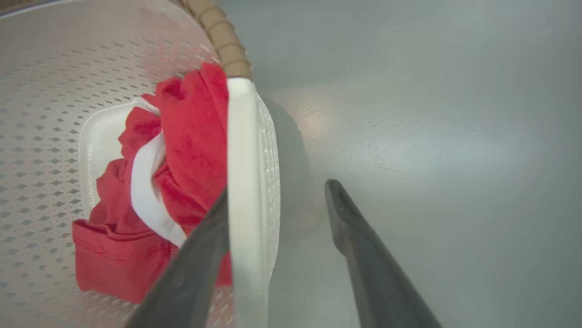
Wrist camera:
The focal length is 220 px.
How far apart, point to point, are the spot at (x=432, y=203) and the spot at (x=137, y=225) in centimeters?
approximately 24.7 centimeters
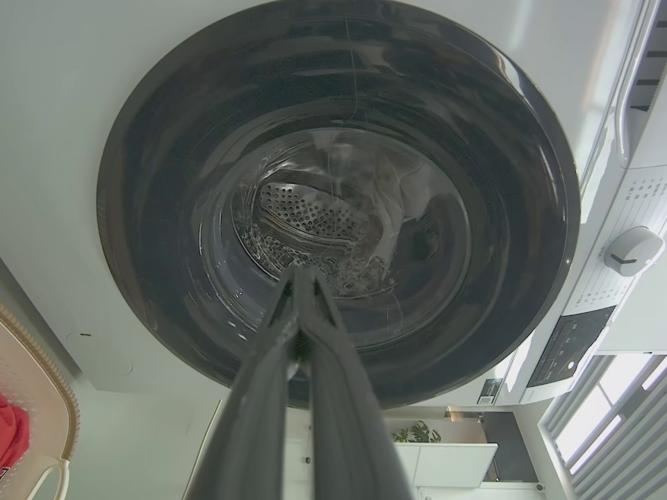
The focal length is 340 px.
How far apart, point to point, are the spot at (x=223, y=62) and the spot at (x=269, y=111) in centimeters?
approximately 5.2 centimeters
